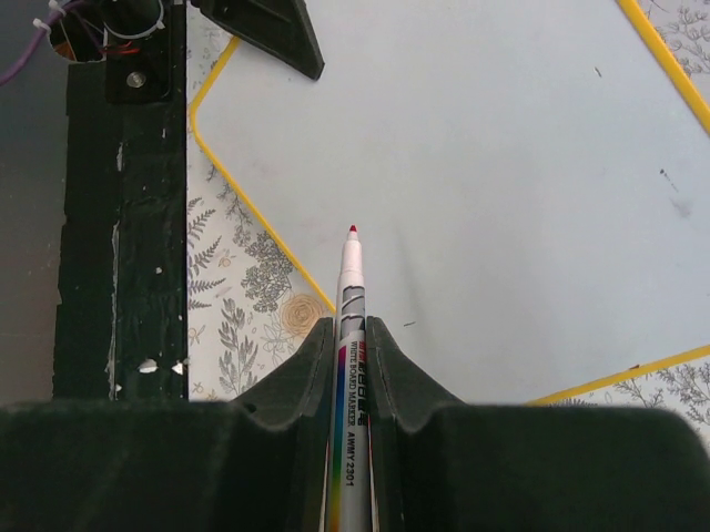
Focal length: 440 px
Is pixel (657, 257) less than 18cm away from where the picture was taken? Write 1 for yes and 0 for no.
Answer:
0
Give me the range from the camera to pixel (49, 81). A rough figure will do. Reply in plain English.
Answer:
It's about 47cm away.
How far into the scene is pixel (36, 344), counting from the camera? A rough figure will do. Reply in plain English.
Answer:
I'd say 40cm.
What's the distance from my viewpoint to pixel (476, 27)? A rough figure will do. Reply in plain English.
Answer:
It's about 24cm away.
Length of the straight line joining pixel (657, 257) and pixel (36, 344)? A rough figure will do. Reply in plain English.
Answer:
Close to 50cm.
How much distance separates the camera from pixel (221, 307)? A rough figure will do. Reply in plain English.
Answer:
It's roughly 41cm from the lens.
